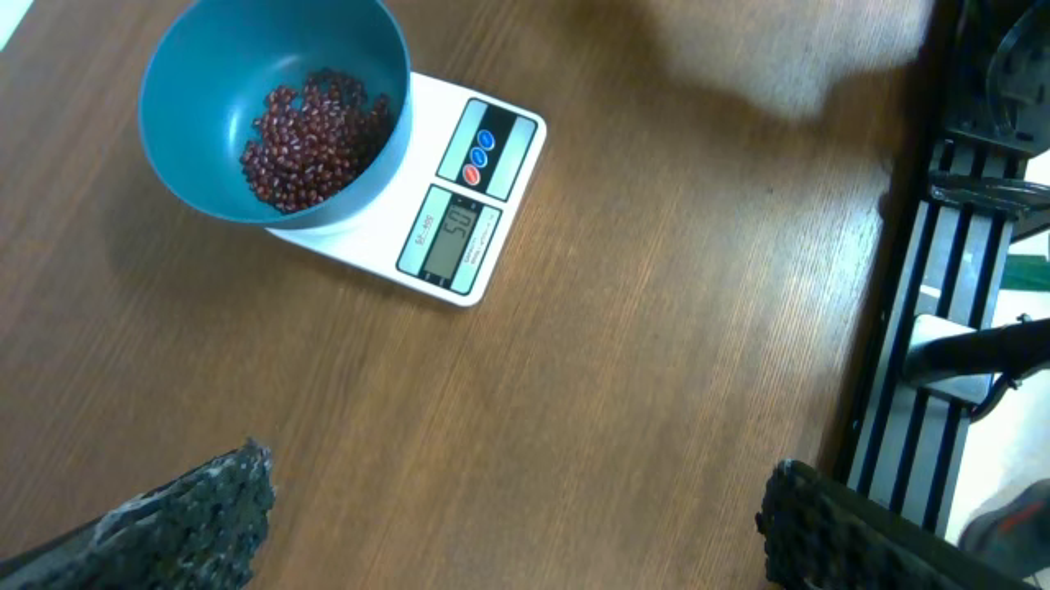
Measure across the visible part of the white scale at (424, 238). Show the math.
Physical size: about 15.3 cm
Edges: (373, 272), (447, 83)
Apparent size = sqrt((447 - 373)^2 + (272 - 83)^2) = 203 px
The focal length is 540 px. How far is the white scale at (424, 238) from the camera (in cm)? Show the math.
Depth = focal length * physical size / apparent size = 540 * 15.3 / 203 = 40.7 cm
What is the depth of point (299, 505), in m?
0.36
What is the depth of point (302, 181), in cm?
36.6
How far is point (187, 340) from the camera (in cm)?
39.3
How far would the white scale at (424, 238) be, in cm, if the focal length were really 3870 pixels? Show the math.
Depth = focal length * physical size / apparent size = 3870 * 15.3 / 203 = 291.7 cm
